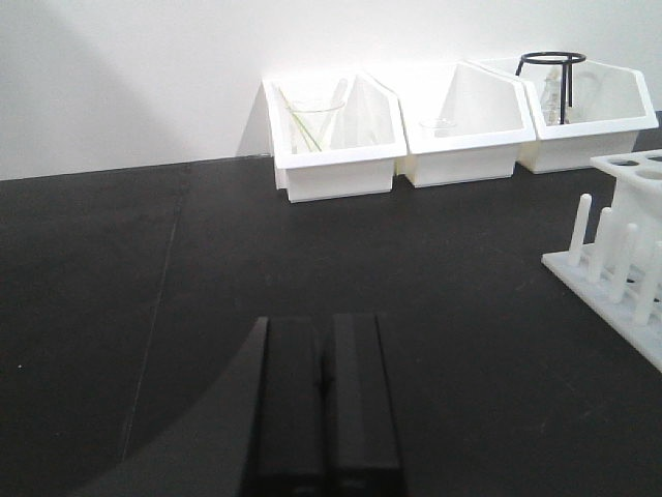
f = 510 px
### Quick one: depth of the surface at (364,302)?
439 mm

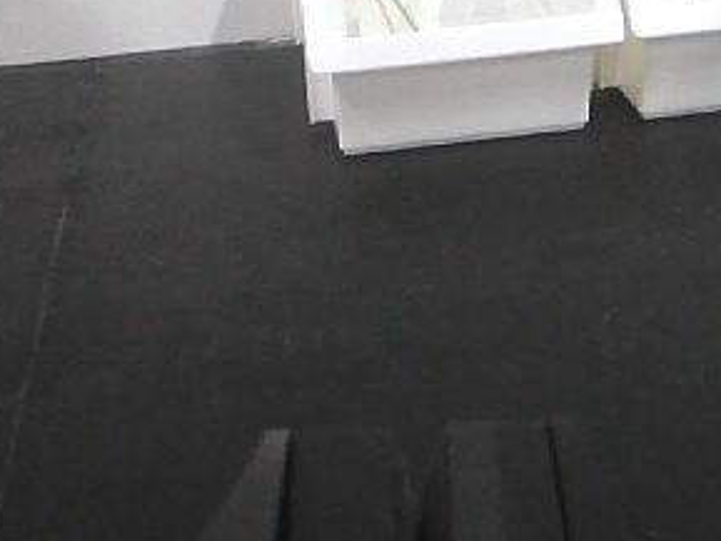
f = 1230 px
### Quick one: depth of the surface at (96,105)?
731 mm

